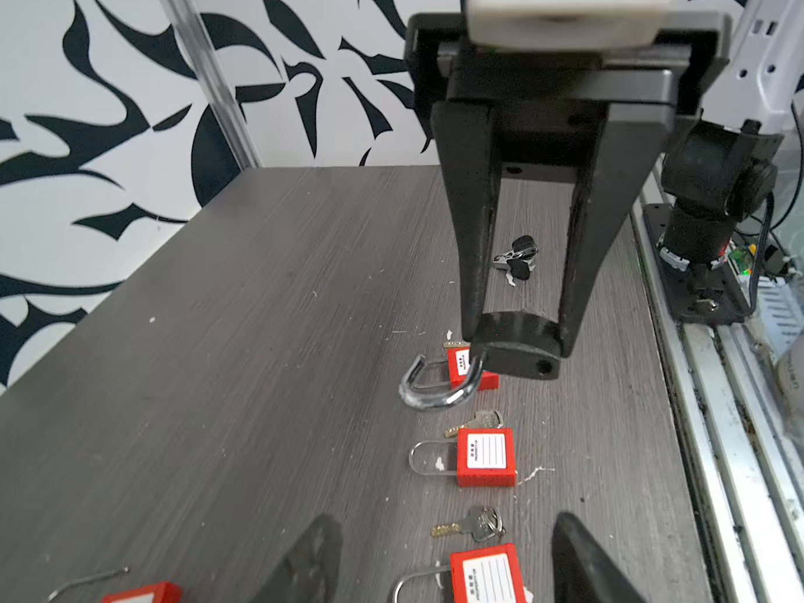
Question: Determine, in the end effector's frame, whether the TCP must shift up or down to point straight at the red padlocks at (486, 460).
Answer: Down.

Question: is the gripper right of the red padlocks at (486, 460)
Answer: No.

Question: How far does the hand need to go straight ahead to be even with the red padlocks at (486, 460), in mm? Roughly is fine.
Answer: 164 mm.

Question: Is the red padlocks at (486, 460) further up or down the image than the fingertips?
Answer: Up.

